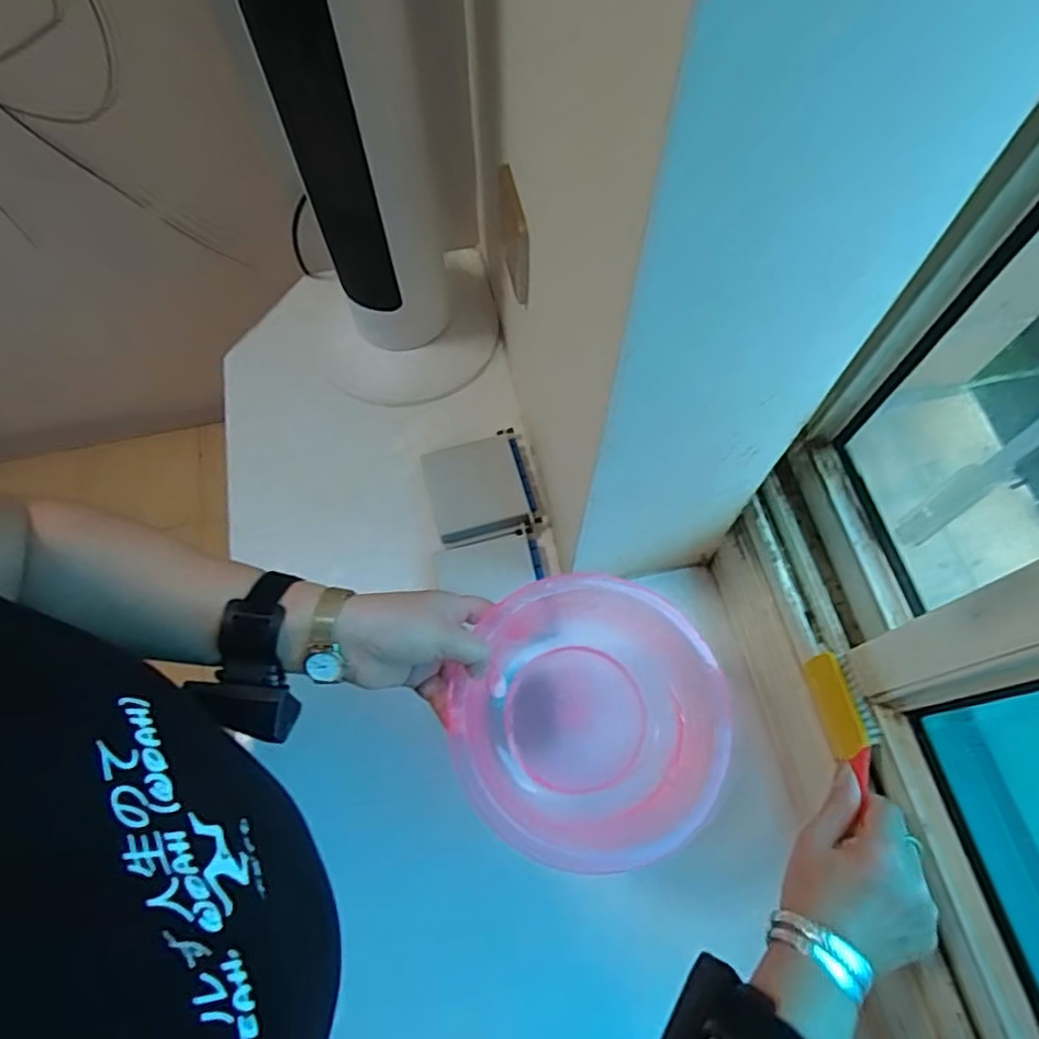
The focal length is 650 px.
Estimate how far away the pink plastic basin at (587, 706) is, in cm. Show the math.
Edge pixels: (587, 574), (587, 875)
Real size ≈ 23.2 cm
Size in the image = 875 - 574 = 301 px
Depth = focal length * real size / size in the image = 650 * 23.2 / 301 = 50.1 cm
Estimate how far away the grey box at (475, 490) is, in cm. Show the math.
Edge pixels: (429, 504), (532, 476)
Real size ≈ 11.7 cm
Size in the image = sqrt((532 - 429)^2 + (504 - 476)^2) = 107 px
Depth = focal length * real size / size in the image = 650 * 11.7 / 107 = 71.1 cm
